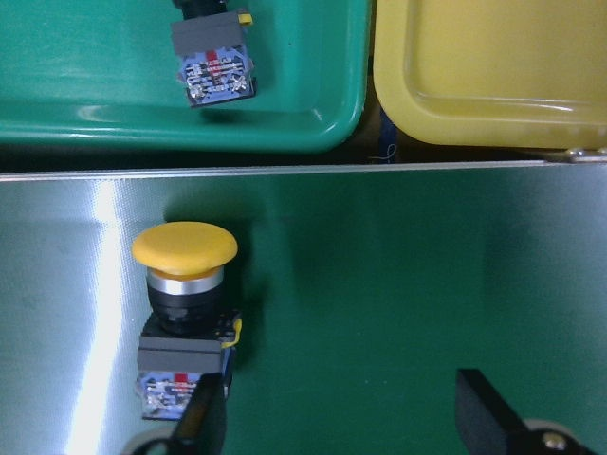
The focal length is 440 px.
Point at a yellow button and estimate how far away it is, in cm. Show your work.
Location: (177, 248)
Edge pixels: (132, 248), (236, 248)
Span in the image = 236 − 132 = 104 px
Physical span ≈ 3.9 cm
Depth = focal length × physical span / span in the image = 440 × 3.9 / 104 = 16.5 cm
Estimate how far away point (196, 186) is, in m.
0.183
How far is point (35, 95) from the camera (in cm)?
23.3
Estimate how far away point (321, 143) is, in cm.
22.2
